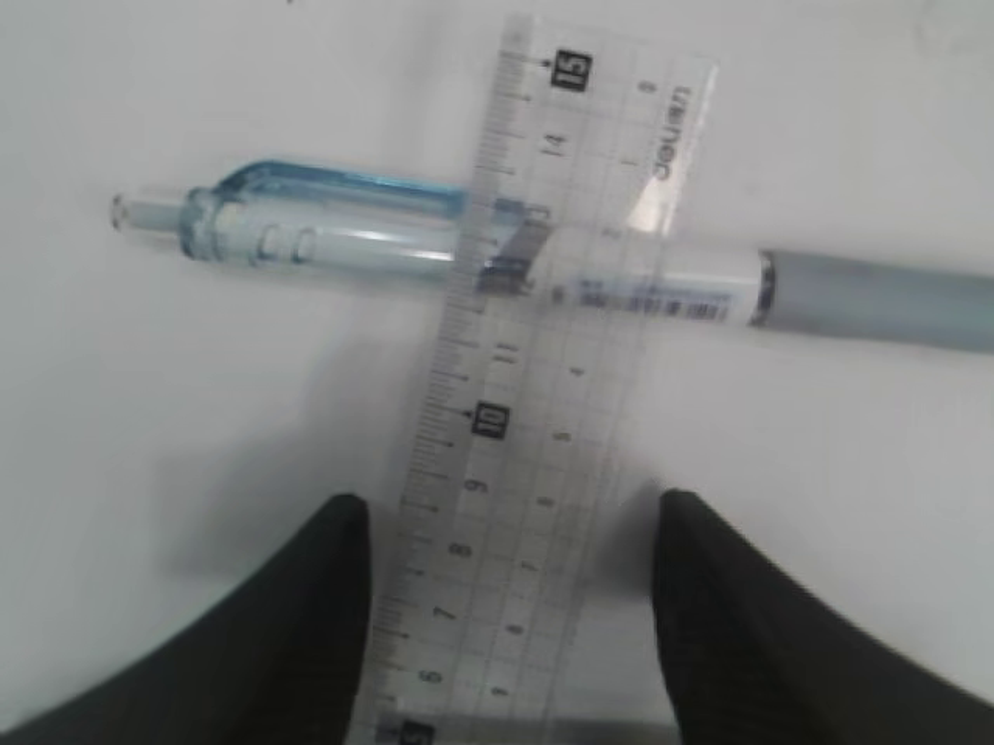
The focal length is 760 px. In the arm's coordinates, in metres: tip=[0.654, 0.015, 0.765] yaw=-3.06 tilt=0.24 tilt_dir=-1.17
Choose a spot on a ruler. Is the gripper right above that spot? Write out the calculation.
Ruler: pixel (595, 112)
Spot straight below the gripper: (512, 548)
Gap right in the picture ~ 0.010 m
Gap up in the picture ~ 0.065 m
Picture right, in the arm's axes = (cos(yaw), sin(yaw)) = (cos(-3.06), sin(-3.06)) = (-0.997, -0.082)
Picture up, in the arm's axes = (-sin(yaw), cos(yaw)) = (0.082, -0.997)
Move = gap right * picture right + gap up * picture up = 0.010 * (-0.997, -0.082) + 0.065 * (0.082, -0.997) = (-0.005, -0.066) m
Goal = tip + move = (0.654, 0.015) + (-0.005, -0.066) = (0.649, -0.051) m
Length of the move = sqrt((-0.005)**2 + (-0.066)**2) = 0.066 m
Lined up (within 0.02 m)? 0.066 >= 0.02, so no
